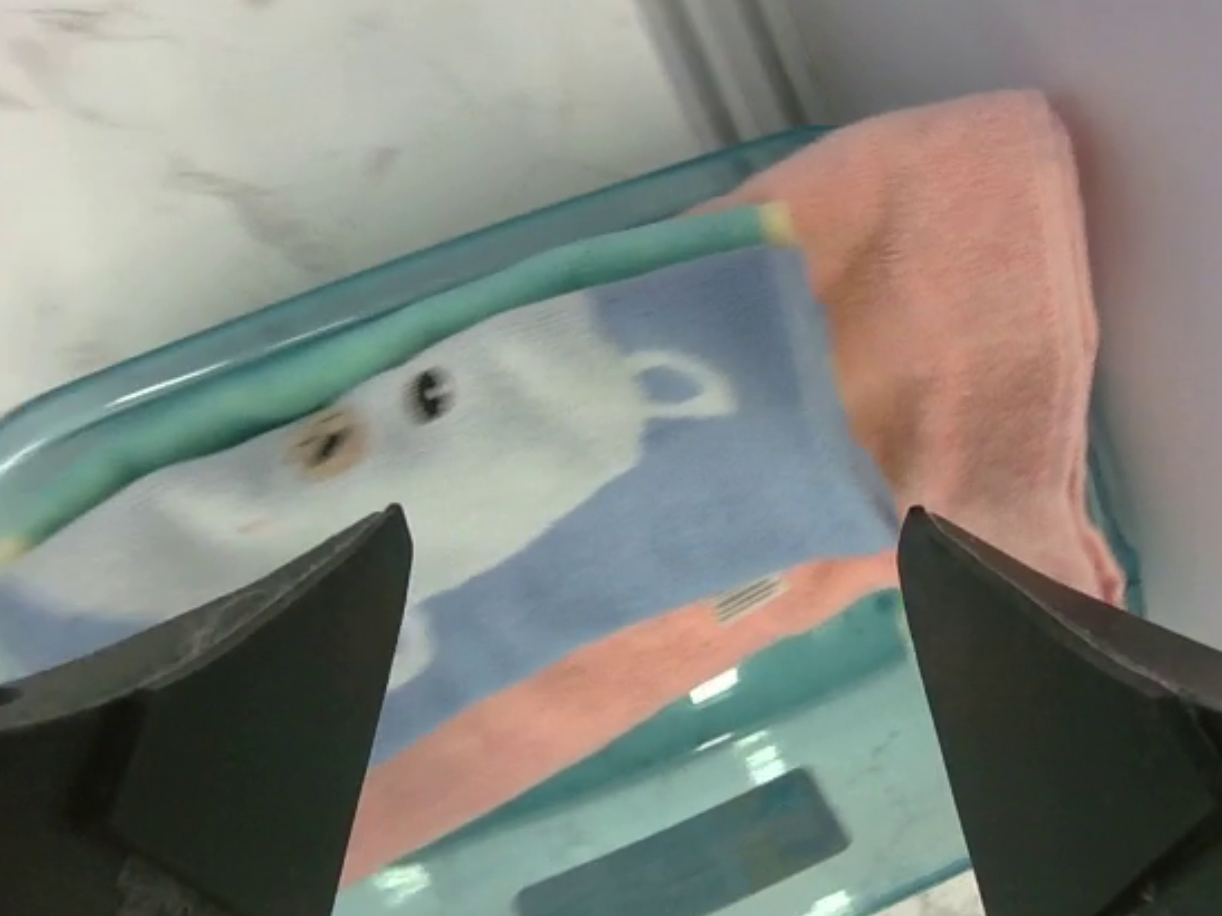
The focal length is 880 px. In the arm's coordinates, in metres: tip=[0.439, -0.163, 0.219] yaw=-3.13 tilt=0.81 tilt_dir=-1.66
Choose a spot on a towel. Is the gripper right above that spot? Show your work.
Towel: at (624, 450)
Going straight down, the gripper lands at: (613, 464)
Gap right in the image ≈ 0.003 m
Gap up in the image ≈ 0.004 m
Image right, in the arm's axes = (cos(yaw), sin(yaw)) = (cos(-3.13), sin(-3.13)) = (-1.000, -0.012)
Image up, in the arm's axes = (-sin(yaw), cos(yaw)) = (0.012, -1.000)
Move = gap right × image right + gap up × image up = 0.003 × (-1.000, -0.012) + 0.004 × (0.012, -1.000) = (-0.003, -0.004) m
Target = tip + move = (0.439, -0.163) + (-0.003, -0.004) = (0.436, -0.167) m
Length of the move = √((-0.003)² + (-0.004)²) = 0.005 m
Lined up (within 0.02 m)? 0.005 < 0.02, so yes
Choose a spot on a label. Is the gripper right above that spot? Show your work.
Label: at (778, 829)
Going straight down, the gripper lands at: (613, 464)
Gap right in the image ≈ 0.073 m
Gap up in the image ≈ -0.167 m
Image right, in the arm's axes = (cos(yaw), sin(yaw)) = (cos(-3.13), sin(-3.13)) = (-1.000, -0.012)
Image up, in the arm's axes = (-sin(yaw), cos(yaw)) = (0.012, -1.000)
Move = gap right × image right + gap up × image up = 0.073 × (-1.000, -0.012) + (-0.167) × (0.012, -1.000) = (-0.075, 0.166) m
Target = tip + move = (0.439, -0.163) + (-0.075, 0.166) = (0.364, 0.003) m
Length of the move = √((-0.075)² + 0.166²) = 0.182 m
Lined up (within 0.02 m)? 0.182 ≥ 0.02, so no
